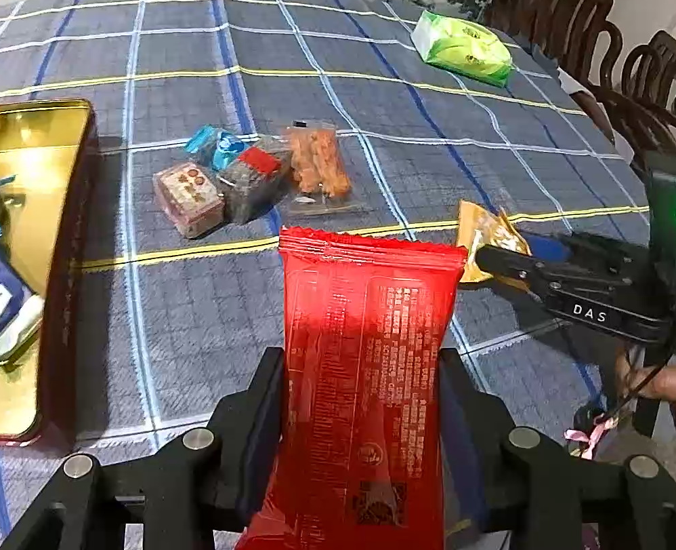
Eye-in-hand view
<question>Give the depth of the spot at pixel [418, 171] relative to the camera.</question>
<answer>Estimated at 0.369 meters.</answer>
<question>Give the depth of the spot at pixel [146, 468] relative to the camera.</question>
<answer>Estimated at 0.067 meters.</answer>
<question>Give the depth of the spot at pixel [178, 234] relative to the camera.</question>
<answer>Estimated at 0.266 meters.</answer>
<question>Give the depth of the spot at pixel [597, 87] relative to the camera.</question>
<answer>Estimated at 1.400 meters.</answer>
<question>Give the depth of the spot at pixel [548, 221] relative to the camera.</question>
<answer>Estimated at 0.389 meters.</answer>
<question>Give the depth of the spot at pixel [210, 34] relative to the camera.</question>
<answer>Estimated at 0.419 meters.</answer>
